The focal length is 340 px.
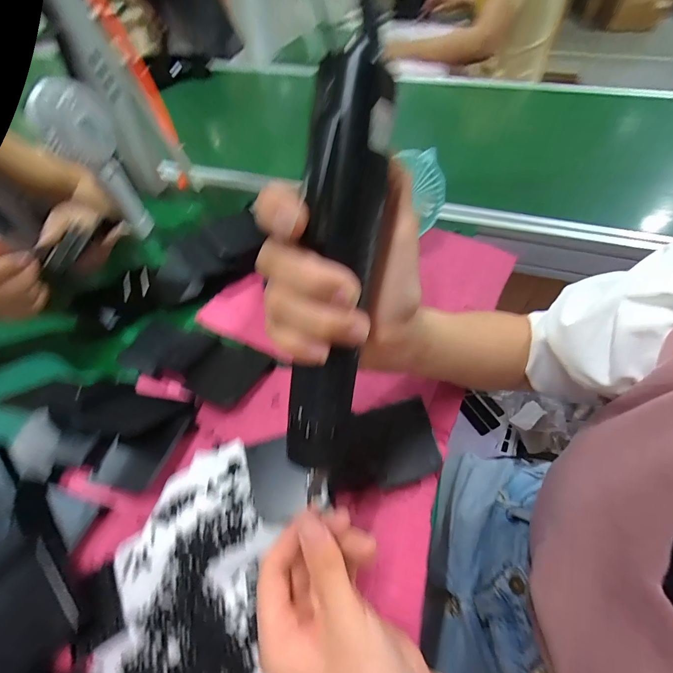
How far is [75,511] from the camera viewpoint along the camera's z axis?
0.954 feet

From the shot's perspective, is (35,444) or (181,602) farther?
(35,444)

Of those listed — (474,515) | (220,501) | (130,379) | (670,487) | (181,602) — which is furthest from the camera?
(474,515)

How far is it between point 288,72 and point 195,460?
1.136 m

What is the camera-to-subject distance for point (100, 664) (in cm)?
23.2

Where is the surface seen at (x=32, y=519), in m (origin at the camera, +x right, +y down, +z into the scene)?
(-0.229, 0.140, 0.266)

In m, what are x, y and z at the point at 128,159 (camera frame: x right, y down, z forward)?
(-0.339, -0.289, 0.586)

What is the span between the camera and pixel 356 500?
0.939 ft

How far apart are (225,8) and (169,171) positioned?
150.4 centimetres

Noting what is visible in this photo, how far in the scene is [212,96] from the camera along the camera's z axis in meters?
1.098

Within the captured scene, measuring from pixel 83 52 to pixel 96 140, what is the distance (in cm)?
13.4

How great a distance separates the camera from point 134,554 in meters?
0.270

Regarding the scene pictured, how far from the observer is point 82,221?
0.434 metres

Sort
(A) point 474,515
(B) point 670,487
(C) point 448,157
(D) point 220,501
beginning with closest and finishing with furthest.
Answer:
1. (B) point 670,487
2. (D) point 220,501
3. (A) point 474,515
4. (C) point 448,157

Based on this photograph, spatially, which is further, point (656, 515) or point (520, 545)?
point (520, 545)

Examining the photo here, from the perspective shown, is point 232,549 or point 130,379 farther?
point 130,379

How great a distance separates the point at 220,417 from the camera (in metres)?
0.335

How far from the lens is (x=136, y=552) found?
0.888 feet

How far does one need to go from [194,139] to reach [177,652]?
4.571 ft

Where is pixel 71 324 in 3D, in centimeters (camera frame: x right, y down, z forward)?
(-32.8, -1.3, 44.2)

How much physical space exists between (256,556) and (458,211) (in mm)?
537

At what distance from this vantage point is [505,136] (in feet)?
2.515

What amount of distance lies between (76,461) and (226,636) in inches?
7.53
